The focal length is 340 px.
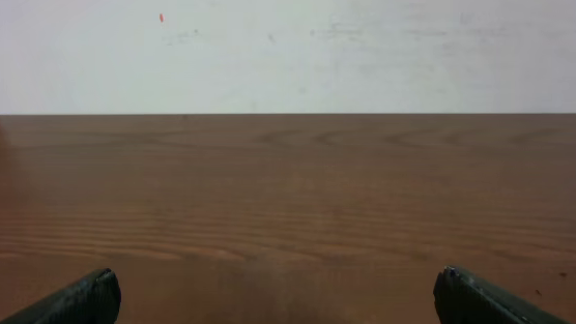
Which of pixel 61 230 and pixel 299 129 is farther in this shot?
pixel 299 129

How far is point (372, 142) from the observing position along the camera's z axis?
1.722 ft

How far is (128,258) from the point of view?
12.56 inches

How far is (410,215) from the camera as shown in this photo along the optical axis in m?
0.38

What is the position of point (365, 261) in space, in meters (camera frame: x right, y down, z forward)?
(0.073, 0.094, 0.318)

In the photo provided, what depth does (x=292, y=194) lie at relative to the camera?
1.337ft

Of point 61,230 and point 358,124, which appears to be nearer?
point 61,230

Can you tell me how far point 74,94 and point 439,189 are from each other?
2.004ft

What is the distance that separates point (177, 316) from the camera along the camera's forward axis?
0.27 m

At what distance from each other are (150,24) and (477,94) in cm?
55.6

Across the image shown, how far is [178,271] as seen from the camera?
1.000 ft

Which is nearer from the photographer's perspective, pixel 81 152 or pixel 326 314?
pixel 326 314

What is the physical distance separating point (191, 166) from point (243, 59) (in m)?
0.20

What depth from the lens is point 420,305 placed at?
0.28 metres

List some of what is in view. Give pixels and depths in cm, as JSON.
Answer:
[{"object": "pale wall", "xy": [277, 41], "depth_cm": 53.7}]

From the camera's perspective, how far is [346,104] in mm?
592

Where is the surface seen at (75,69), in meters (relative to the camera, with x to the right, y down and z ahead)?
(-0.363, -0.157, 0.561)

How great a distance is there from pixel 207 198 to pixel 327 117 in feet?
0.94
